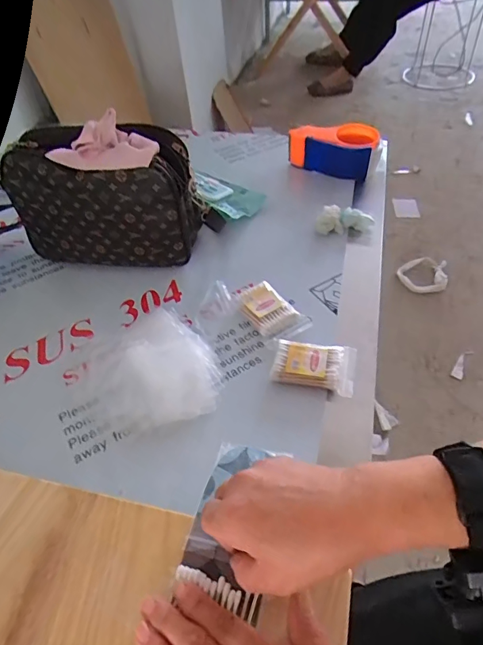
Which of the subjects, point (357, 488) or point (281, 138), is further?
point (281, 138)

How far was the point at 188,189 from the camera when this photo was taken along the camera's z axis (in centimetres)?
56.7

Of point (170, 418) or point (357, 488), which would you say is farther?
point (170, 418)

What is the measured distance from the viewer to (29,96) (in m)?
0.96

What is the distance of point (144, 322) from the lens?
549 mm

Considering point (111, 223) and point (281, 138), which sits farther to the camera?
point (281, 138)

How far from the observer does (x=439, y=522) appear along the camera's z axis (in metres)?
0.24

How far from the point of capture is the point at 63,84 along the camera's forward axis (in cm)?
95.6

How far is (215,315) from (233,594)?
331 millimetres

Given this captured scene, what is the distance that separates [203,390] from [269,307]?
142mm

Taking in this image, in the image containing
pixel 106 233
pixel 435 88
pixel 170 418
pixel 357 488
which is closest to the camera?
pixel 357 488

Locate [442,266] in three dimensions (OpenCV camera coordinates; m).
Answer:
(0.594, -0.166, 1.272)

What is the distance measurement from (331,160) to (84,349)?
20.64 inches

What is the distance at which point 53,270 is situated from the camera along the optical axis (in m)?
0.64

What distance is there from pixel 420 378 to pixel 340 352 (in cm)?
63.5

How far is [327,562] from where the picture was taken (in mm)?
250

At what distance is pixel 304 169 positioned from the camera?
80.1 centimetres

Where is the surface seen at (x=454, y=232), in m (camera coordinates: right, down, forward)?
(0.707, -0.299, 1.427)

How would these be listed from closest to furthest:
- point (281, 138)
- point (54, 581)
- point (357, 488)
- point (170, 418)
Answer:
point (357, 488), point (54, 581), point (170, 418), point (281, 138)

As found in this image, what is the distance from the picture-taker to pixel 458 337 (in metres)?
1.12

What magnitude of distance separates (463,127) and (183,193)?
196.3cm

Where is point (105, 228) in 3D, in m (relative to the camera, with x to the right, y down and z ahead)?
(-0.179, -0.124, 0.566)

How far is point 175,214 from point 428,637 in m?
0.49
